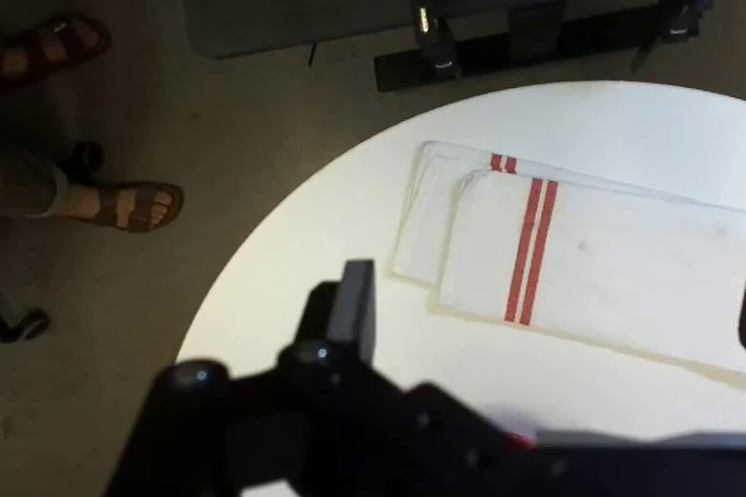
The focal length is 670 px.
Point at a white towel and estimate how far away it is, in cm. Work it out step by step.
Location: (601, 265)
Edges: (605, 344), (634, 194)
Size in the image = √((634 − 605)² + (344 − 194)²) = 153 px
Real size ≈ 14.6 cm
Distance from the camera = focal length × real size / size in the image = 670 × 14.6 / 153 = 63.9 cm
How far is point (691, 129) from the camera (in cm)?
63.1
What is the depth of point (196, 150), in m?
1.720
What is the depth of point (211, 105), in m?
1.706
